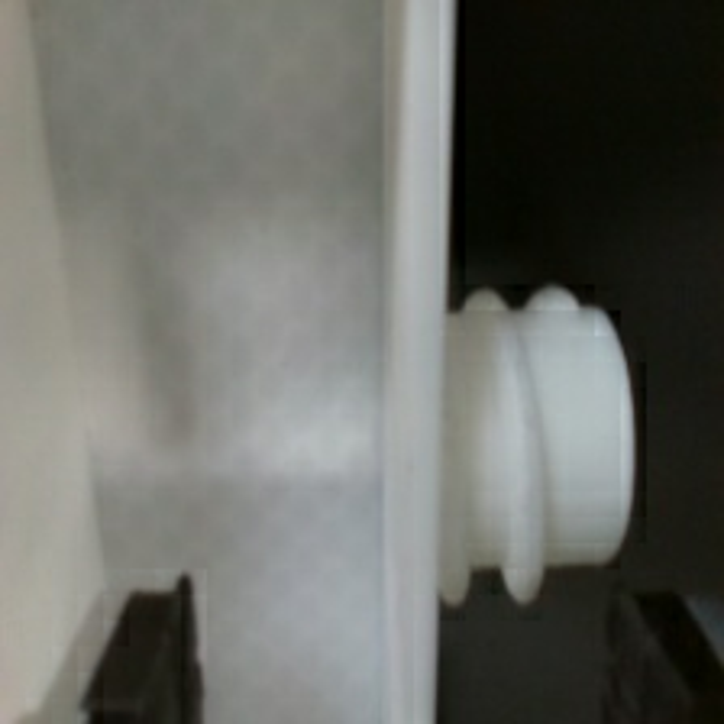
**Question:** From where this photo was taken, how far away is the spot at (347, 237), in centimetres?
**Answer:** about 9.5 centimetres

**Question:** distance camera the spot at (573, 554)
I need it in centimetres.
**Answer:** about 6.7 centimetres

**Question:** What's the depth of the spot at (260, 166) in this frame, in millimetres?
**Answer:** about 91 millimetres

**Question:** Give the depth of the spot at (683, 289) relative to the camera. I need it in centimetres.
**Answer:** about 10.0 centimetres

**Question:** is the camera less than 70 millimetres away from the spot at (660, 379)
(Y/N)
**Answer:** N

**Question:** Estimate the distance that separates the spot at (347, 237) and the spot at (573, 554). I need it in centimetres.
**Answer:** about 4.9 centimetres

